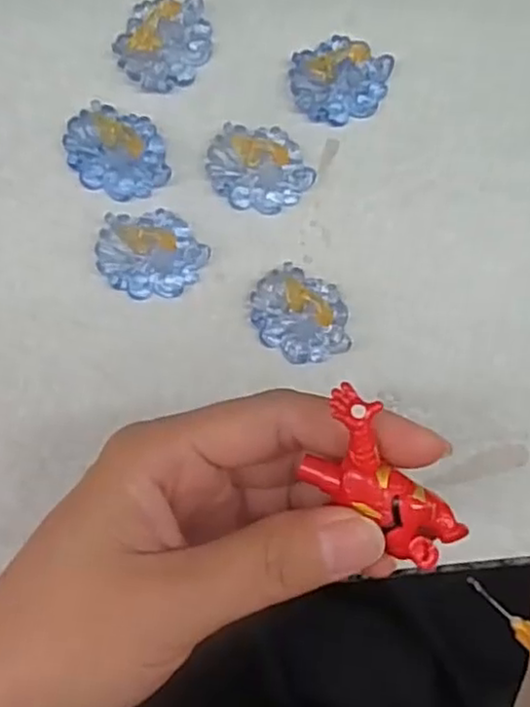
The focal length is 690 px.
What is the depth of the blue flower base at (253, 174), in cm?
24.8
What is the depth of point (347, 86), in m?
0.251
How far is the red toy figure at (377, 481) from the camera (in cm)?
16.5
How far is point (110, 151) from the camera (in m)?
0.243
